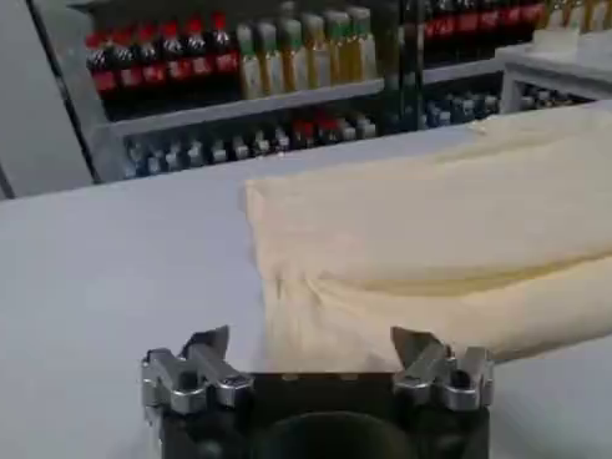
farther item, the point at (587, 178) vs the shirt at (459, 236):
The point at (587, 178).
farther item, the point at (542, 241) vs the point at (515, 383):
The point at (542, 241).
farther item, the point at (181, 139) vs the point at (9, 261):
The point at (181, 139).
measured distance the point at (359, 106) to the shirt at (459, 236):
1207 millimetres.
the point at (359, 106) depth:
1483 millimetres.
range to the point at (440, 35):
1301 millimetres.
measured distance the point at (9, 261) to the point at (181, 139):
1093 millimetres.
